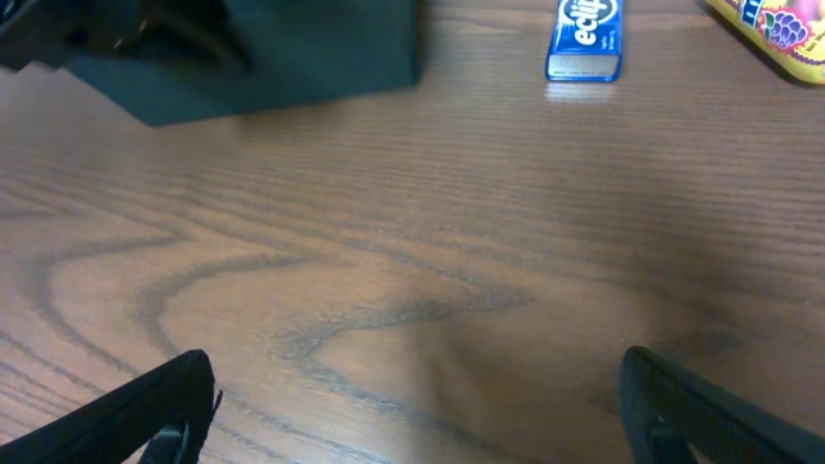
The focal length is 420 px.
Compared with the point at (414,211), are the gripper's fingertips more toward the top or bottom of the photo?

The gripper's fingertips are nearer the bottom of the photo than the point at (414,211).

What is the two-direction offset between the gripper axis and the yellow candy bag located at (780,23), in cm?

It's 17.9 cm right and 7.9 cm up in the gripper's frame.

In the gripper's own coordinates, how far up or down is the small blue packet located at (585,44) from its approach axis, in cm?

It's 6.9 cm up.

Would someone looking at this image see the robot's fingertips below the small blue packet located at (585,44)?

Yes.

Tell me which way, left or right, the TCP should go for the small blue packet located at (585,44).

Right for the small blue packet located at (585,44).

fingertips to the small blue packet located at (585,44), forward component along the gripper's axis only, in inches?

Still 6.9 in.

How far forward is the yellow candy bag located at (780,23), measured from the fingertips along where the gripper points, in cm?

15.4 cm along the approach axis.

